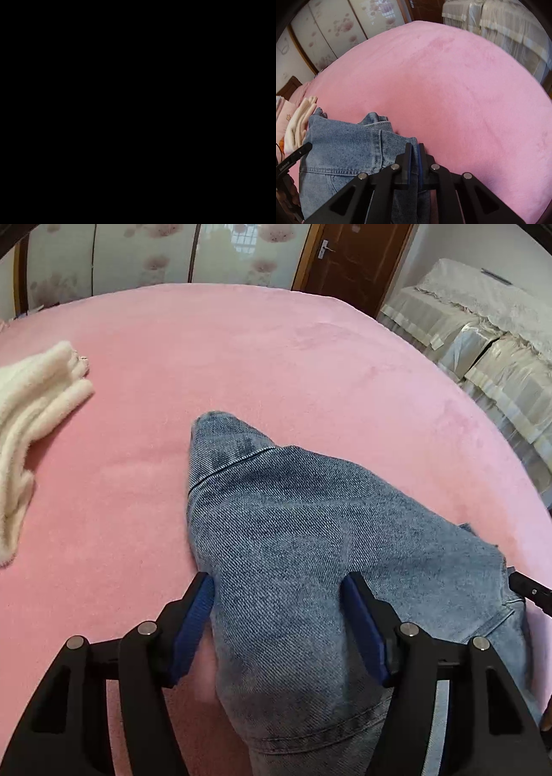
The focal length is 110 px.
Of the spot at (454, 78) and the spot at (449, 62), the one farther from the camera is the spot at (449, 62).
From the viewpoint of this photo, the spot at (377, 153) is 0.129m away.
Looking at the spot at (341, 70) and the spot at (460, 47), the one further back is the spot at (341, 70).
